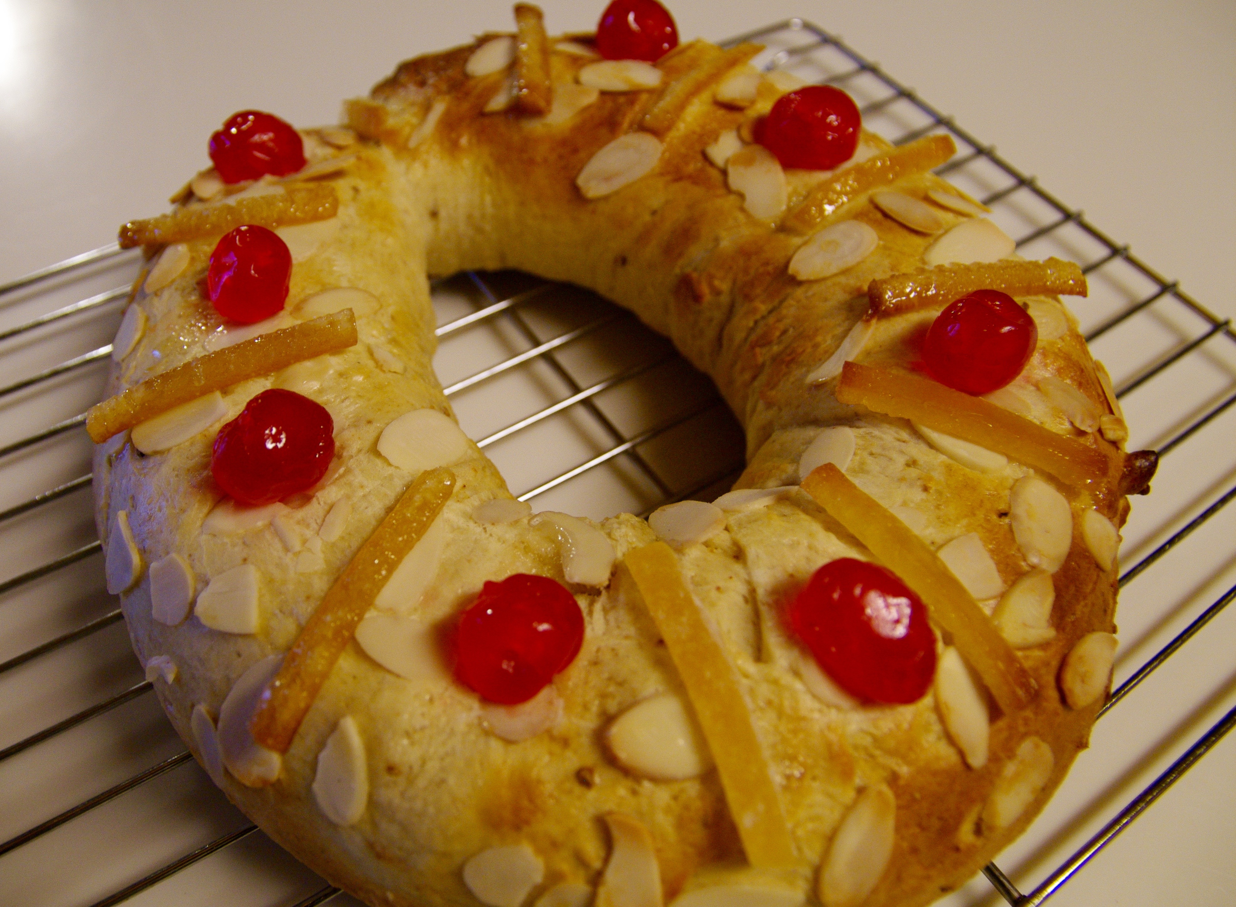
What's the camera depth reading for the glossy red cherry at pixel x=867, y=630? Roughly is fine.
16 centimeters
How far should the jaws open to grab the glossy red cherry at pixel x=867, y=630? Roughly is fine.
2 centimeters
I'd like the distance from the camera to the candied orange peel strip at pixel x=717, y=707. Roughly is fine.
16 centimeters
